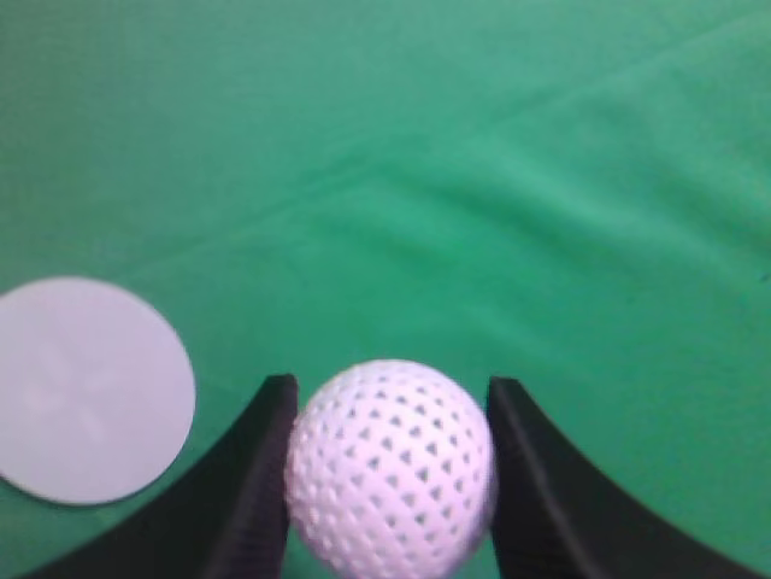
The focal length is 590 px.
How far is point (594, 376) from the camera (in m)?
0.264
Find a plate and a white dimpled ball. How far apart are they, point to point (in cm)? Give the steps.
Plate: at (84, 387), depth ~ 29.5 cm
White dimpled ball: at (392, 469), depth ~ 9.1 cm
Offset across the image ~ 15.2 cm
Depth offset = 29.5 - 9.1 = 20.4 cm
Distance = sqrt(offset across the image**2 + depth offset**2) = sqrt(15.2**2 + 20.4**2) = 25.4 cm
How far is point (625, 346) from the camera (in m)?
0.260
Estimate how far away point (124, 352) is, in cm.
29.1
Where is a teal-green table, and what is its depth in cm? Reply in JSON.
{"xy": [507, 181], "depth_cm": 25.9}
